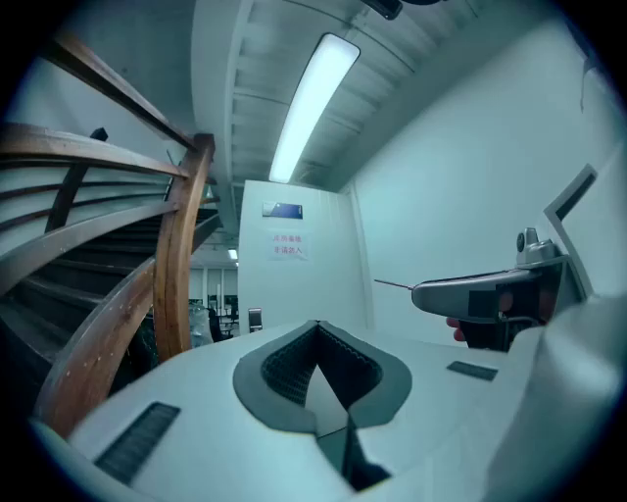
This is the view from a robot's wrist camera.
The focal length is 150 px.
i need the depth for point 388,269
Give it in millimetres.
Somewhere near 892 millimetres.

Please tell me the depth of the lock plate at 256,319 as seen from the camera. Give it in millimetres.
That's 760 millimetres.

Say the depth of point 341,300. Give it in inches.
The depth is 38.6 inches.

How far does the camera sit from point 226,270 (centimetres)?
Somewhere near 381.0 centimetres.

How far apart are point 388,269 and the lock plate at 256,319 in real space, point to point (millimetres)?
Looks like 856 millimetres.

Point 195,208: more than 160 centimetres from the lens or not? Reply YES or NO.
NO

